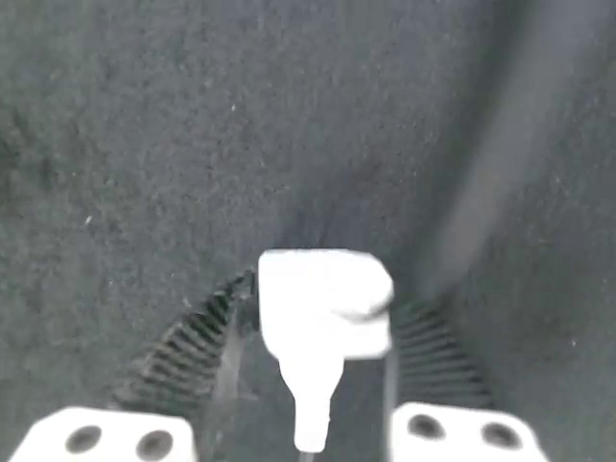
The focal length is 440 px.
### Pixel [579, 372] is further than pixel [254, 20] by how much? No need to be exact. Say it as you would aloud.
four centimetres

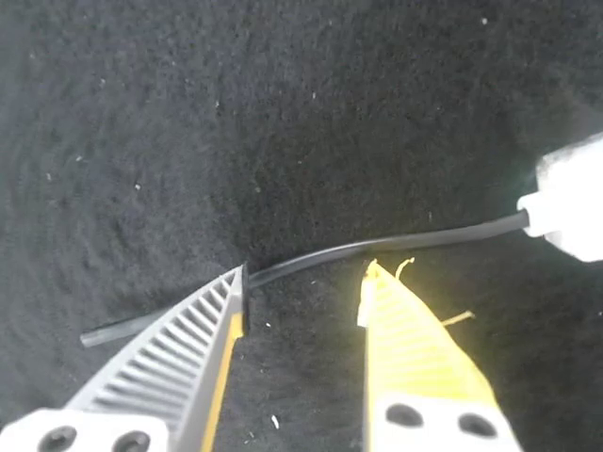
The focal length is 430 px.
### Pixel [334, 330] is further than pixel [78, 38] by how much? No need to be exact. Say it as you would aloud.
two centimetres

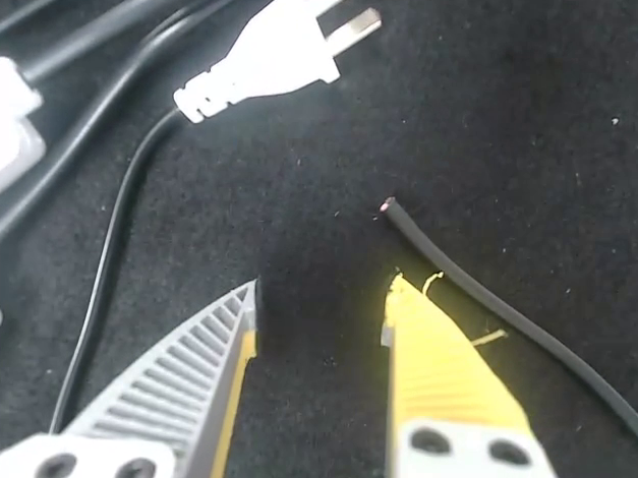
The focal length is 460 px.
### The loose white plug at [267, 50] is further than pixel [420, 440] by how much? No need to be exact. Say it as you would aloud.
three centimetres

